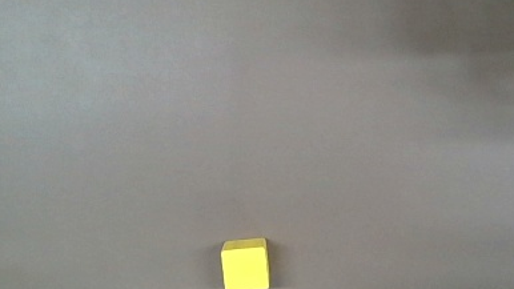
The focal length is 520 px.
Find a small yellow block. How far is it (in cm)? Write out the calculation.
Position in the image: (243, 257)
Edge pixels: (223, 267), (268, 263)
Size in the image = √((268 - 223)² + (267 - 263)²) = 45 px
Physical size ≈ 5.1 cm
Depth = focal length × physical size / size in the image = 520 × 5.1 / 45 = 58.9 cm
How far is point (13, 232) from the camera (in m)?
0.633
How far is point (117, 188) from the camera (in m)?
0.625
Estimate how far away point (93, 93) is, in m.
0.616
